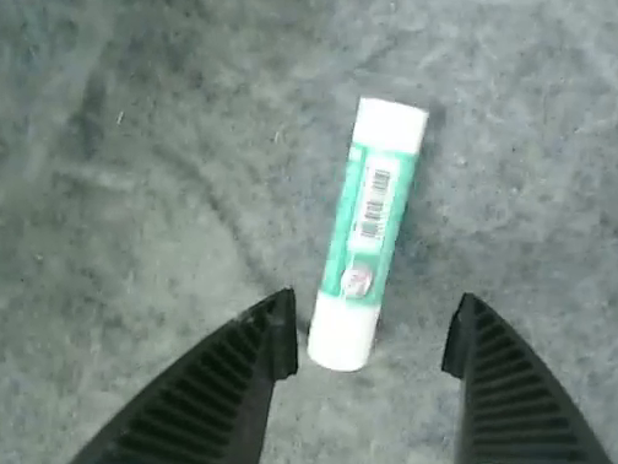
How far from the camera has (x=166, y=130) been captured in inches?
7.03

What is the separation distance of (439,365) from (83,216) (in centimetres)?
12.7

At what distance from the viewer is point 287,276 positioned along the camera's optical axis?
0.184 meters

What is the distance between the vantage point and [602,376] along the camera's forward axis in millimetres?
188

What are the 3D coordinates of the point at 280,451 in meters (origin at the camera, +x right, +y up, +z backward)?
(-0.010, -0.074, -0.191)

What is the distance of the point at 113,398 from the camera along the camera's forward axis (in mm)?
190

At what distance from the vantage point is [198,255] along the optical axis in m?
0.184

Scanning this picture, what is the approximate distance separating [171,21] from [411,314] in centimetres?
12.2

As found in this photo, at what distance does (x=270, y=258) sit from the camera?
0.603 ft

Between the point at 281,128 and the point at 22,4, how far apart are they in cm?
8.6

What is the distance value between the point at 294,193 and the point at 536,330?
0.095 m

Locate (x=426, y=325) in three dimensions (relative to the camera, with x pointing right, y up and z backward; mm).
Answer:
(40, -32, -186)

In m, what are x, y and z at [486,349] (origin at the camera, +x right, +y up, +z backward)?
(0.035, -0.023, -0.109)

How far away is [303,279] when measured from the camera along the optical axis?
7.26 inches

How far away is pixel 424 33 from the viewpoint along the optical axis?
0.174 meters

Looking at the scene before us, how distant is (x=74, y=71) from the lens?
0.578 feet

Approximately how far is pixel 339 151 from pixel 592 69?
0.087 meters

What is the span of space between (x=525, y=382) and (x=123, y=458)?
6.8cm
